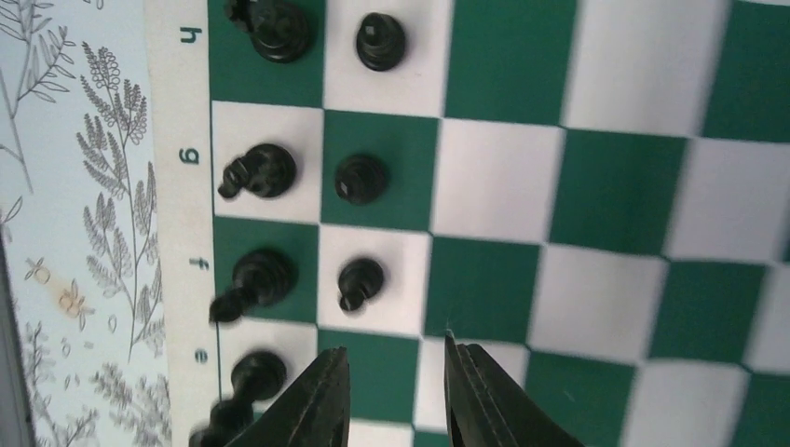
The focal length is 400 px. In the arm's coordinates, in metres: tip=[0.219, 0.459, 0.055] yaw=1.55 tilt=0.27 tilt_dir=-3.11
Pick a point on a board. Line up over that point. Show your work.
Board: at (571, 123)
Going straight down, the gripper lands at: (408, 304)
Gap right in the image: about 0.051 m
Gap up in the image: about 0.059 m
Image right, in the arm's axes = (cos(yaw), sin(yaw)) = (cos(1.55), sin(1.55)) = (0.021, 1.000)
Image up, in the arm's axes = (-sin(yaw), cos(yaw)) = (-1.000, 0.021)
Move = gap right * image right + gap up * image up = 0.051 * (0.021, 1.000) + 0.059 * (-1.000, 0.021) = (-0.058, 0.052) m
New position = tip + move = (0.219, 0.459) + (-0.058, 0.052) = (0.161, 0.511) m
Distance to move = sqrt((-0.058)^2 + 0.052^2) = 0.078 m
Lined up before the move (within 0.02 m)? 0.078 >= 0.02, so no
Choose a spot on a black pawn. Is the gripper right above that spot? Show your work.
Black pawn: at (360, 174)
Going straight down, the gripper lands at: (408, 304)
Gap right in the image: about -0.013 m
Gap up in the image: about 0.045 m
Image right, in the arm's axes = (cos(yaw), sin(yaw)) = (cos(1.55), sin(1.55)) = (0.021, 1.000)
Image up, in the arm's axes = (-sin(yaw), cos(yaw)) = (-1.000, 0.021)
Move = gap right * image right + gap up * image up = -0.013 * (0.021, 1.000) + 0.045 * (-1.000, 0.021) = (-0.045, -0.012) m
New position = tip + move = (0.219, 0.459) + (-0.045, -0.012) = (0.174, 0.447) m
Distance to move = sqrt((-0.045)^2 + (-0.012)^2) = 0.047 m
Lined up (within 0.02 m)? 0.047 >= 0.02, so no
